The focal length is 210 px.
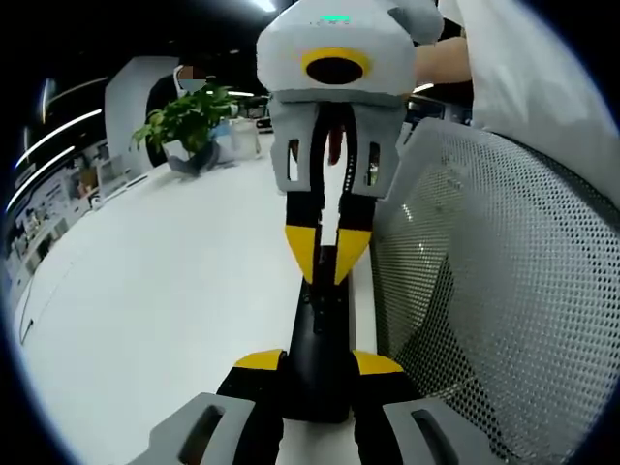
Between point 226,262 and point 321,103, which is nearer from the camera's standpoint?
point 321,103

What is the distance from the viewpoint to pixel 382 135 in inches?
4.12

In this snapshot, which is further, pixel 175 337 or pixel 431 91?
pixel 431 91

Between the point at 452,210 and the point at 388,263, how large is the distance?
9.2cm

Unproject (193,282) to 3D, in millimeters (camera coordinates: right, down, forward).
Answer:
(-129, 32, 177)

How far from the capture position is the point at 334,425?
88mm

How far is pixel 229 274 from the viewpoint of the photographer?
0.187 metres

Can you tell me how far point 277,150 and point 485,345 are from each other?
19.5 cm

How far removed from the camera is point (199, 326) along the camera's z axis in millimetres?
138

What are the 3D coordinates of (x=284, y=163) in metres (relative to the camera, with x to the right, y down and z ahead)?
(-0.023, -0.055, 0.119)

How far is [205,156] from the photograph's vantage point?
0.512 meters

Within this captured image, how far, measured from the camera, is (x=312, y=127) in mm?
107

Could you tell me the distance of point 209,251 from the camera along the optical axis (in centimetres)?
21.6

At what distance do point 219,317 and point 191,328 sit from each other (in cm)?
2.8

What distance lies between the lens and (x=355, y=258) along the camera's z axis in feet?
0.459

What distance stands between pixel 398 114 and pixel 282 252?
6.65 inches

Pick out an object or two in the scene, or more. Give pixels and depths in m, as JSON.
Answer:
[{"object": "white table", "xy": [165, 291], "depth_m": 0.164}, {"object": "black remote control", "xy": [321, 339], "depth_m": 0.110}]

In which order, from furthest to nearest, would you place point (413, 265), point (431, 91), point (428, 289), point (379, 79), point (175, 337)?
point (431, 91) > point (413, 265) > point (428, 289) > point (175, 337) > point (379, 79)
